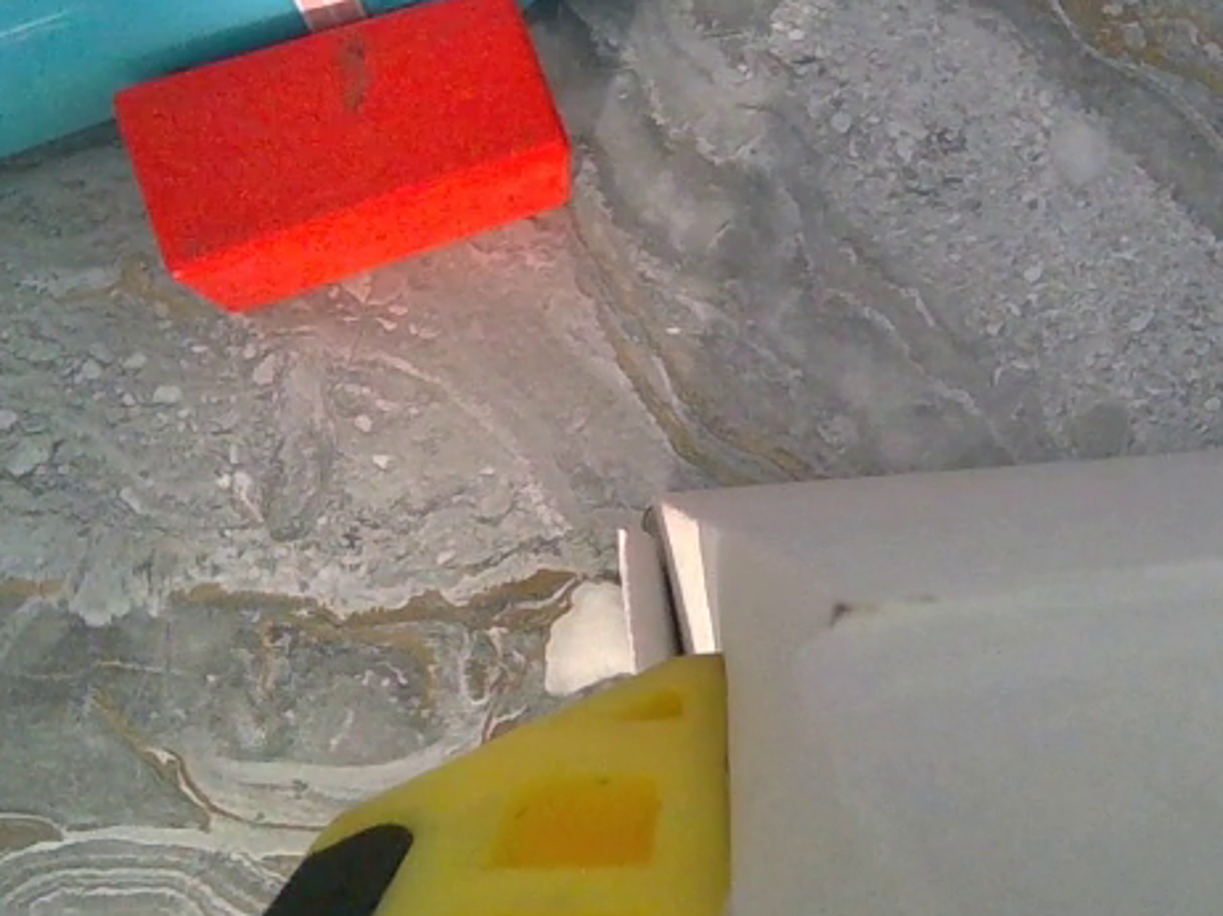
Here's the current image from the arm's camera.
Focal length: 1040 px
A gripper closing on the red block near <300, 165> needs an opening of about 3.6 centimeters.
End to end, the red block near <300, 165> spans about 5.9 centimeters.
